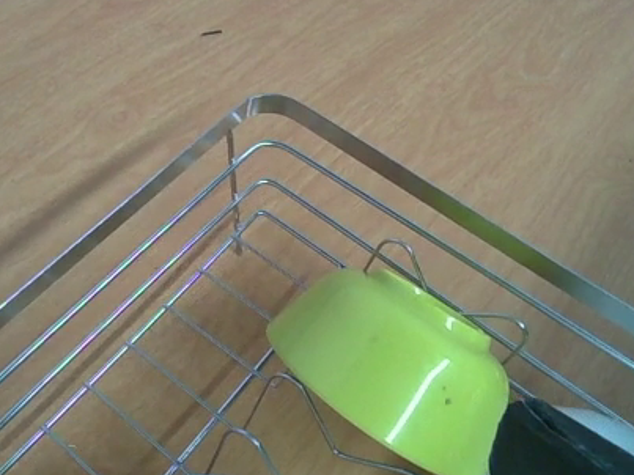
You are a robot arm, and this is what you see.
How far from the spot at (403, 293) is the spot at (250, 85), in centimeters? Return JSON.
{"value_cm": 27.0}
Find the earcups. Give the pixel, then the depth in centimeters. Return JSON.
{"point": null, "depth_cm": null}
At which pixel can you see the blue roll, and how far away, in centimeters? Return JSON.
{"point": null, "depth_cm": null}
